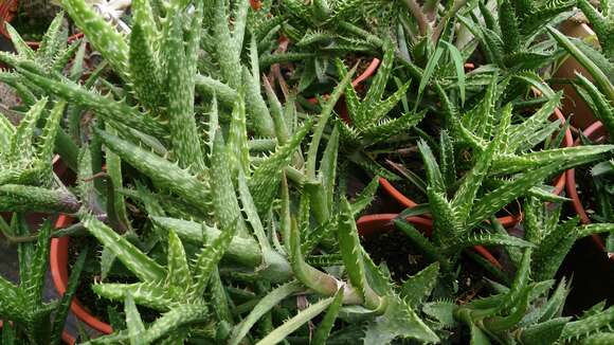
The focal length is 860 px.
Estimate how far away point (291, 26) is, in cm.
80.5
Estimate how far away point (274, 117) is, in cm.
68.2
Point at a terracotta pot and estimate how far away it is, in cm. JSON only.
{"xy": [508, 218], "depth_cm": 74.5}
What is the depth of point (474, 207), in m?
0.658
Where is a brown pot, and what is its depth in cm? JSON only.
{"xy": [572, 185], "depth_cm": 76.3}
